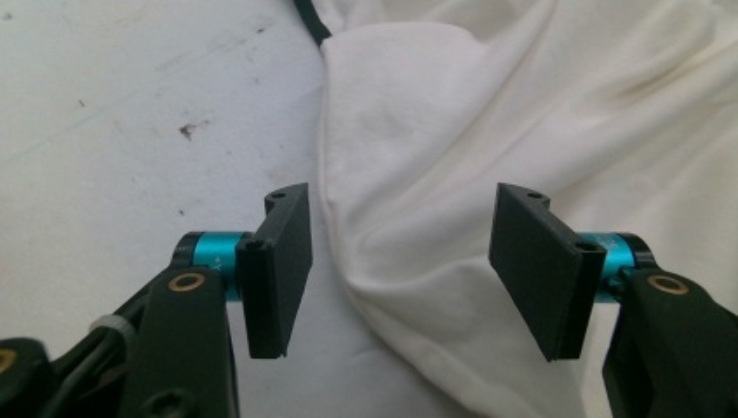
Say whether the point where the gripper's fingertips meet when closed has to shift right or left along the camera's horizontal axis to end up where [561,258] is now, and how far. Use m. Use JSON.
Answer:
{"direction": "right", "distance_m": 0.029}

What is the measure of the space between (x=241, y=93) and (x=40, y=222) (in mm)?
97

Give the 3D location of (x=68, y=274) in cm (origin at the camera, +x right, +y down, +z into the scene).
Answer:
(-10.9, 2.4, 13.5)

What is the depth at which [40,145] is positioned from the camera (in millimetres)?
167

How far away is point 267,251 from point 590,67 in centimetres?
18.0

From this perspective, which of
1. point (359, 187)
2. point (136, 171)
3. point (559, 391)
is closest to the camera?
point (559, 391)

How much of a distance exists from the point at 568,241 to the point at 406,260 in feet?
0.17

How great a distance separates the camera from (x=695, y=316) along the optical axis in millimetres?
61

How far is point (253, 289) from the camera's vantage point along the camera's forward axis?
7.4 centimetres

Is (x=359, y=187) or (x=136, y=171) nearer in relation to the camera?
(x=359, y=187)

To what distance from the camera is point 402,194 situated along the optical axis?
141mm

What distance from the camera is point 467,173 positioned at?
5.89 inches

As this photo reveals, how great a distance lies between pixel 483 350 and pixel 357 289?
42mm

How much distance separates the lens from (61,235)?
14.3 cm

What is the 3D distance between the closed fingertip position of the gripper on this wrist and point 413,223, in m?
0.01

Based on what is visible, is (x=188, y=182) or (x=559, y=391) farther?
(x=188, y=182)

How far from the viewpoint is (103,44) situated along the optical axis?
204 millimetres

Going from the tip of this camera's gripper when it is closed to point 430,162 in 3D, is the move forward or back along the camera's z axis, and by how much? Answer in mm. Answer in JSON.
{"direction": "forward", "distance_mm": 37}

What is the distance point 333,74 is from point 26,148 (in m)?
0.14

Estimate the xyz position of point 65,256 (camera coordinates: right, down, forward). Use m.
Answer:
(-0.113, 0.018, 0.139)

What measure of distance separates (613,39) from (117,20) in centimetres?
26.7

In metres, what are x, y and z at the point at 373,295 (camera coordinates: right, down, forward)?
(0.001, 0.026, 0.113)

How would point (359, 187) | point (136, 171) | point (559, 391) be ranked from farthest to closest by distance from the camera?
point (136, 171) → point (359, 187) → point (559, 391)

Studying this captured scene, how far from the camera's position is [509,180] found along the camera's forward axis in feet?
0.46

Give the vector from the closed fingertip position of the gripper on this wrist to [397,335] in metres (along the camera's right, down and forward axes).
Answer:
(-0.001, 0.029, -0.004)

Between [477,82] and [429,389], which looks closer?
[429,389]

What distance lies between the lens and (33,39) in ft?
0.68
